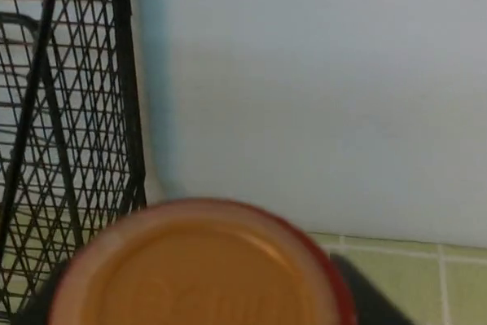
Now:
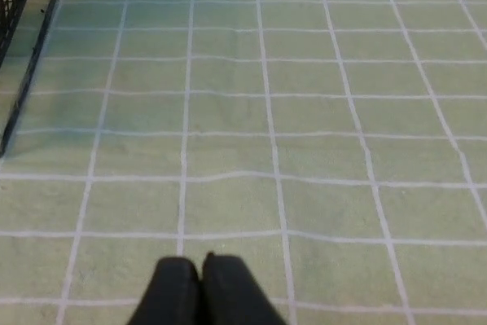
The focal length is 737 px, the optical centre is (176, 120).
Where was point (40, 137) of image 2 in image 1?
out of view
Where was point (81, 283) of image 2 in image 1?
out of view
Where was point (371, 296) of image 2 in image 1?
out of view
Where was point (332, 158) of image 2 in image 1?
out of view
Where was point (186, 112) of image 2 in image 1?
out of view
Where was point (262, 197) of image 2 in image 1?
out of view
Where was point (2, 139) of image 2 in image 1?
out of view
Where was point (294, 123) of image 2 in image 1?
out of view
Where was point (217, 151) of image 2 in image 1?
out of view
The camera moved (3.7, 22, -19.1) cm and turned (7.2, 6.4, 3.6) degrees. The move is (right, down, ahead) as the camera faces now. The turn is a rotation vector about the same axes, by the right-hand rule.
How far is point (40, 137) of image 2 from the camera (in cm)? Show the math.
Match in image 1: out of view, so can't triangulate
Depth ≈ 40.8 cm
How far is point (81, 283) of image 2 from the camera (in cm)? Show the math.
Match in image 1: out of view, so can't triangulate
Depth ≈ 32.1 cm
